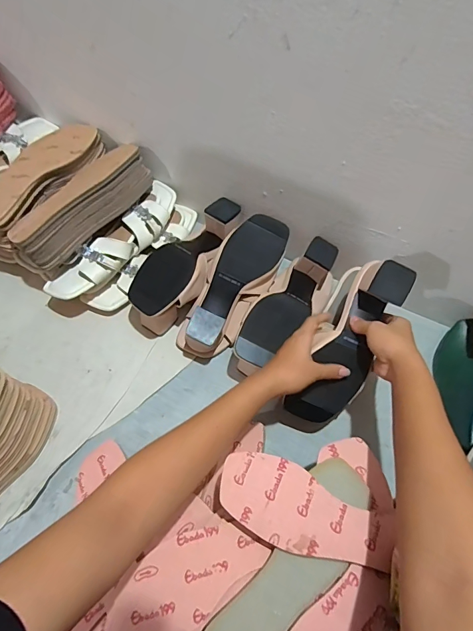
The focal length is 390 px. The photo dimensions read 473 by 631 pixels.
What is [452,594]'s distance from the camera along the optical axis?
0.820ft

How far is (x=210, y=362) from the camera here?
0.608 metres

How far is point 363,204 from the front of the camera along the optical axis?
545 millimetres

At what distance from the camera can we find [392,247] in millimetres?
580

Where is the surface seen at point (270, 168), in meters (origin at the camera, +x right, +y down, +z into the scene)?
(0.049, -0.212, 0.579)

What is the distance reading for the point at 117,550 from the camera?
301 millimetres

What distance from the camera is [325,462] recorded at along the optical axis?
1.426 feet

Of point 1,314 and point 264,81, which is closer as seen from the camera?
point 264,81

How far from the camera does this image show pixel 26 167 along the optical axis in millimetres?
618

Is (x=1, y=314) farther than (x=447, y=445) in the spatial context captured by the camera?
Yes

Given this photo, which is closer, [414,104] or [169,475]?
[169,475]

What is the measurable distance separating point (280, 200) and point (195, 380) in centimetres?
30.9

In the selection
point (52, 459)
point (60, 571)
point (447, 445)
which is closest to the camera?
point (60, 571)

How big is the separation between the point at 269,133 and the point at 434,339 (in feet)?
1.376

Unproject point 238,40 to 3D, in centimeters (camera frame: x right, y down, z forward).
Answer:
(0.1, -30.9, 46.1)

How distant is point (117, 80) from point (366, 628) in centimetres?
75.8

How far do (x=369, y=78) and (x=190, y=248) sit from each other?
1.059ft

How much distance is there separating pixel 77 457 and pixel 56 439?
0.042 m

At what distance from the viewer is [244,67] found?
48.4 centimetres

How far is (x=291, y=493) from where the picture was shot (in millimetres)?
405

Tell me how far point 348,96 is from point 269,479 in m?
0.431

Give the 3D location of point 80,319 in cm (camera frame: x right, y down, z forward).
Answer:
(-26.7, 0.7, 65.2)

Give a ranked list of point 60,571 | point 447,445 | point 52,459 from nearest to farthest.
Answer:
point 60,571
point 447,445
point 52,459
